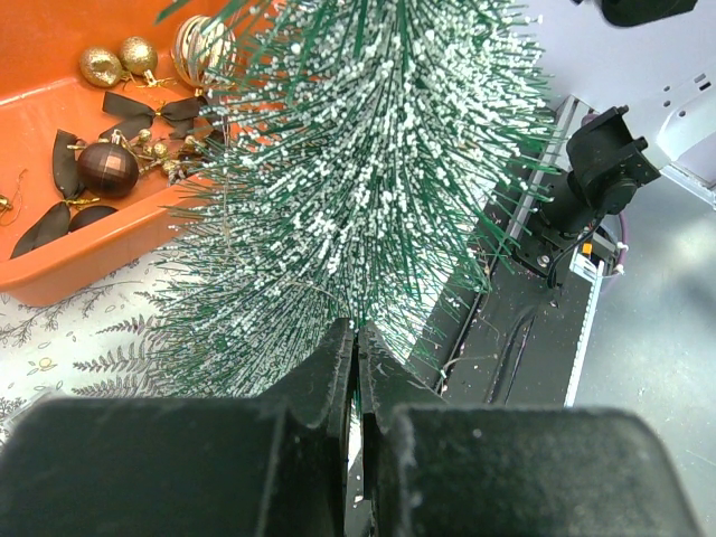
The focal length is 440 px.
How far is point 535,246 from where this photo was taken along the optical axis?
1.728ft

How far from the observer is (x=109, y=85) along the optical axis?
0.450m

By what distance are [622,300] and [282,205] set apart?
53.8 cm

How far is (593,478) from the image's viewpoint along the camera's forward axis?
31 millimetres

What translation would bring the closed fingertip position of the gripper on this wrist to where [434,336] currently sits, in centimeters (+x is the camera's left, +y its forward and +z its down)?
(-7.8, 29.3, 4.5)

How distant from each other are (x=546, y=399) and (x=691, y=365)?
0.225 meters

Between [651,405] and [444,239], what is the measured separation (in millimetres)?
469

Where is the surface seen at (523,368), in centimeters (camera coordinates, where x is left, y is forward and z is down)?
(-16.8, 44.6, 9.8)

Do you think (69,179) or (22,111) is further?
(22,111)

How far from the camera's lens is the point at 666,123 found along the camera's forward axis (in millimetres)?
409

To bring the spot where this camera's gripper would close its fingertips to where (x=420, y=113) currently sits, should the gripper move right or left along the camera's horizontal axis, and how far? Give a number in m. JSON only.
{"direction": "right", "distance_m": 0.018}

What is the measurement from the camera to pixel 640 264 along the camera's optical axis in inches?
22.80

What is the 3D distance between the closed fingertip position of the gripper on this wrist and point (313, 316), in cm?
1.4

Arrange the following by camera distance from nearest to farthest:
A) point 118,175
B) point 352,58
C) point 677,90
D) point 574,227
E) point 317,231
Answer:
point 352,58 < point 317,231 < point 118,175 < point 677,90 < point 574,227

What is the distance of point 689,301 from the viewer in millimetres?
571

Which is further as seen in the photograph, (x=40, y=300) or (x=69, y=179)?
(x=69, y=179)

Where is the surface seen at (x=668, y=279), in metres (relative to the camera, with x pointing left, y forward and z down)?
(-0.416, 0.581, 0.009)

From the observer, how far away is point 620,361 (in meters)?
0.487

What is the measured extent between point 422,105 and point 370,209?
31 millimetres

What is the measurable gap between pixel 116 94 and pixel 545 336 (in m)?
0.511

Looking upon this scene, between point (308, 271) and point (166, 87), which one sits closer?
point (308, 271)

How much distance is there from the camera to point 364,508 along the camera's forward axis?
338 mm

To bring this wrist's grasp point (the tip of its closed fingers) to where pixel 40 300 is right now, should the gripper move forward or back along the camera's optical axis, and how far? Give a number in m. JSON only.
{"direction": "forward", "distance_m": 0.174}

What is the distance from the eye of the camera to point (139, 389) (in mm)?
334

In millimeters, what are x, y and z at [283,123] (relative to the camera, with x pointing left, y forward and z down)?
(21, 120, -41)

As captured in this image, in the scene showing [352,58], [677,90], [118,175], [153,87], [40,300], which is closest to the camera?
[352,58]
